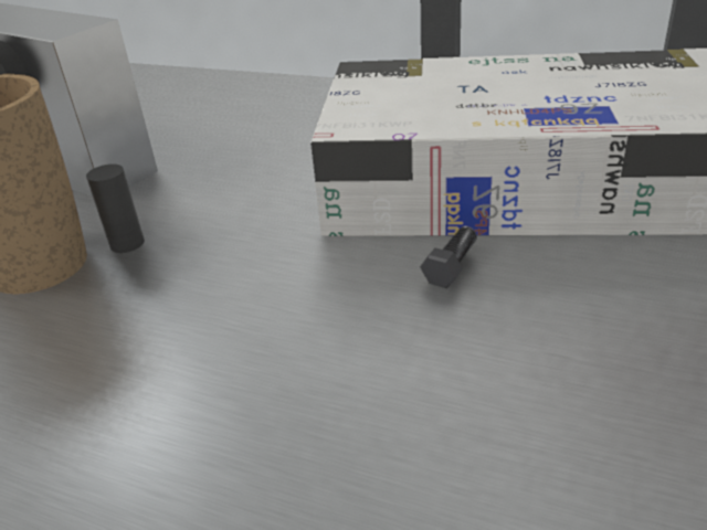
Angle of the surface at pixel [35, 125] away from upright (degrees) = 1
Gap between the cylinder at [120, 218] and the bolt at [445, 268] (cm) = 17.4
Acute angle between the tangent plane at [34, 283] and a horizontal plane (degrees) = 84
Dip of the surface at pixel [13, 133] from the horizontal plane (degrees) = 90
